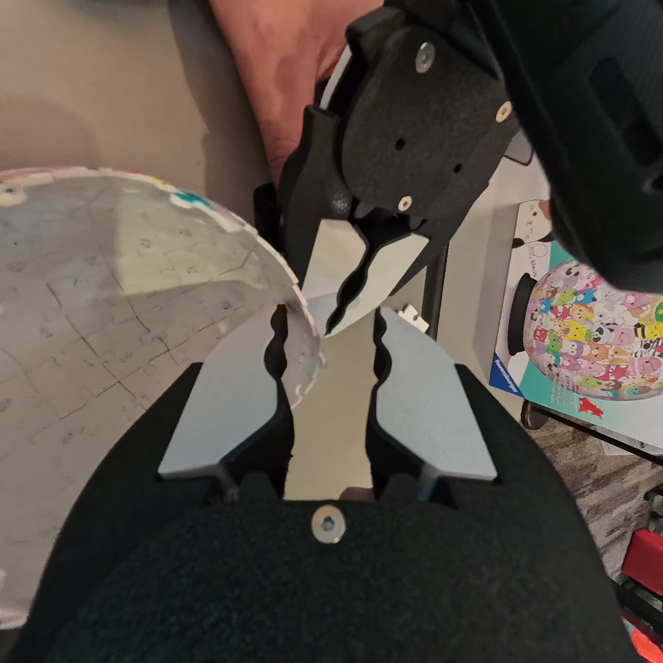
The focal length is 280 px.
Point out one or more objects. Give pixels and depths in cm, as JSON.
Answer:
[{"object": "puzzle box", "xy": [574, 358], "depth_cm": 23.8}, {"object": "half-built puzzle ball", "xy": [125, 323], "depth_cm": 15.0}]

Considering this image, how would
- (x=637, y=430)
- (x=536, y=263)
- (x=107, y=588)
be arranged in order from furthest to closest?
1. (x=536, y=263)
2. (x=637, y=430)
3. (x=107, y=588)

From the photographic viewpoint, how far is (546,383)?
256 mm

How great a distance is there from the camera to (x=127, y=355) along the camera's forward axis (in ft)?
0.493

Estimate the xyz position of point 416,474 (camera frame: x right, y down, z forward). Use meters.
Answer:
(0.020, 0.033, 0.064)

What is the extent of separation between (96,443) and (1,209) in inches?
3.76

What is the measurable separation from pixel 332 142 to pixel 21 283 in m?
0.131

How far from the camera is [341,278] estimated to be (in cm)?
13.6

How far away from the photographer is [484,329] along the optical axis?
0.290 meters

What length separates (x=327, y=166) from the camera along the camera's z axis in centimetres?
9.4

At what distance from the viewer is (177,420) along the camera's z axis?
7.1cm

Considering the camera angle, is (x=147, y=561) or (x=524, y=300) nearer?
(x=147, y=561)

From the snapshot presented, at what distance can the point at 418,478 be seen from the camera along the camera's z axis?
0.064 metres

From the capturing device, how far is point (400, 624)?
0.128 feet

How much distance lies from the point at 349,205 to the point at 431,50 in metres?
0.047

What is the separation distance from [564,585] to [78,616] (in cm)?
7.4

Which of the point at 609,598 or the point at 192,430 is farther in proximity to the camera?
the point at 192,430

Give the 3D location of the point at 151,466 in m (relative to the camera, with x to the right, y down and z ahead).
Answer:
(-0.040, 0.030, 0.061)
